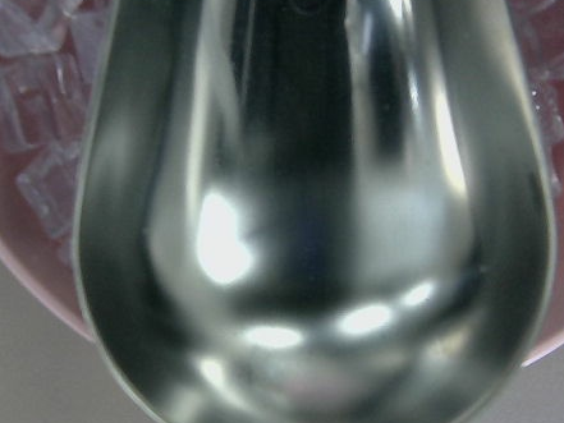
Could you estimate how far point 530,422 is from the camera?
276 mm

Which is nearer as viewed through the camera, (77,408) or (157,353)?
(157,353)

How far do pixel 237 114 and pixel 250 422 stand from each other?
95mm

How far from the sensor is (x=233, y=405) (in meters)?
0.158

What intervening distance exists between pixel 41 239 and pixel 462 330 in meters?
0.133

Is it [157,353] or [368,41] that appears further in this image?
[368,41]

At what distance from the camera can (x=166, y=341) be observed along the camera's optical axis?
0.573 ft

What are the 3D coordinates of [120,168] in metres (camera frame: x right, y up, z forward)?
(-0.051, 0.014, 0.185)

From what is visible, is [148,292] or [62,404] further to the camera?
[62,404]

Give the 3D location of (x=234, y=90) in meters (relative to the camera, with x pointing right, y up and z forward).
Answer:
(-0.015, 0.039, 0.194)

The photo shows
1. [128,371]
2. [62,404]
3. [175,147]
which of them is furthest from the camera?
[62,404]

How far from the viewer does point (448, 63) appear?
0.628 feet

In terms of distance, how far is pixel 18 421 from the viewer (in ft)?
0.862

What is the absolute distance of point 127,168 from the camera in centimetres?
18.6

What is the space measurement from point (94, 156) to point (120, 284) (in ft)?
0.131

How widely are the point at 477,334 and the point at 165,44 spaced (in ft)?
0.443

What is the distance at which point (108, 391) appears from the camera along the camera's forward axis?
26.2 centimetres

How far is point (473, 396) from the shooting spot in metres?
0.164

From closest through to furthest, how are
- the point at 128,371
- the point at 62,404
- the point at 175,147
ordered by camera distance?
1. the point at 128,371
2. the point at 175,147
3. the point at 62,404

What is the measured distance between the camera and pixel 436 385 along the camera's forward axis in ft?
0.537

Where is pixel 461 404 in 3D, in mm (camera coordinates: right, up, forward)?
(49, -53, 162)

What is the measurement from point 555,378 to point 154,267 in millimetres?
197

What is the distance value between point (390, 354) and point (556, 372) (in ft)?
0.449
